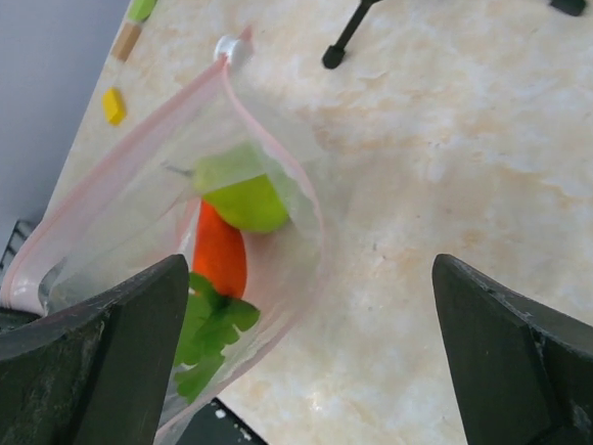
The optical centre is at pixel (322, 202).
Q1. Measured from the camera, what are the coordinates of the green pear along x forward, y right, z up? Please use inches.
A1. [13.1, -2.3, 0.0]

Q2. Give three numbers, x, y, z, in inches: the position of the orange carrot relative to the camera, with axes x forward, y right, z up.
A2. [13.3, -3.0, -1.5]

